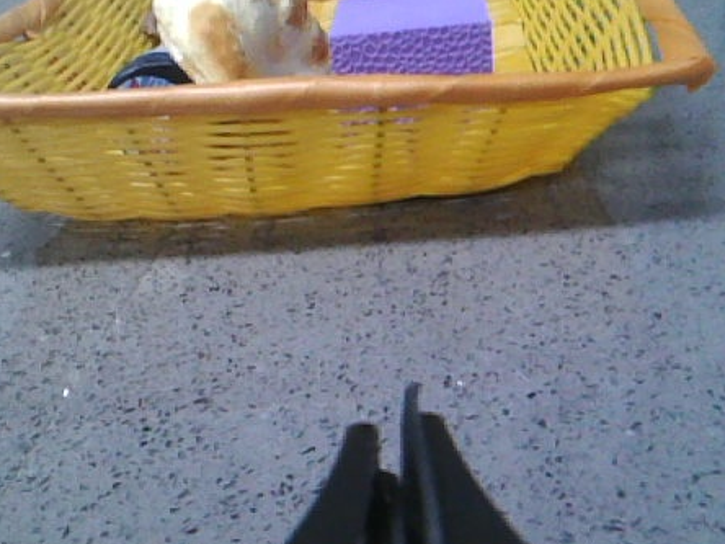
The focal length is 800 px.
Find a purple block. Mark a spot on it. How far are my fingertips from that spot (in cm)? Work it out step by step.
Where the fingertips would meet: at (402, 482), depth ≈ 11.7 cm
Purple block: at (431, 28), depth ≈ 29.1 cm
Ahead = object depth − fingertip depth = 29.1 − 11.7 = 17.4 cm
Right of the fingertips ≈ 1.5 cm
Down from the fingertips ≈ -11.6 cm
Straight-line distance = √(ahead² + right² + down²) = √(17.4² + 1.5² + (-11.6)²) = 21.0 cm
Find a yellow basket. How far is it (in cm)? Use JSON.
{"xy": [12, 102], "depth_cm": 25.9}
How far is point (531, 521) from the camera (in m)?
0.188
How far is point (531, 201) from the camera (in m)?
0.320
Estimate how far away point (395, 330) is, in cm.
25.4
